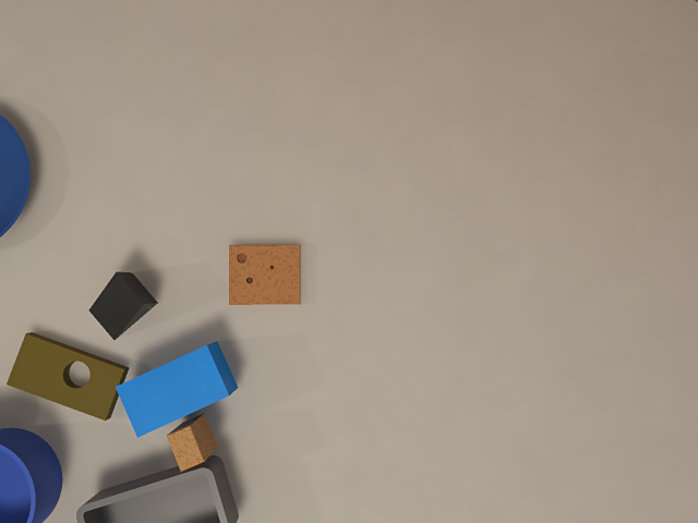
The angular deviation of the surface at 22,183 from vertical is 57 degrees.
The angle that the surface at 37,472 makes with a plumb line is 2 degrees.
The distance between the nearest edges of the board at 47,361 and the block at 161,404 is 0.7 centimeters.
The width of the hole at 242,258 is 1.0 centimeters.
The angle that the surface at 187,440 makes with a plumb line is 90 degrees.
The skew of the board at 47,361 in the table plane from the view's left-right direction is 20 degrees.
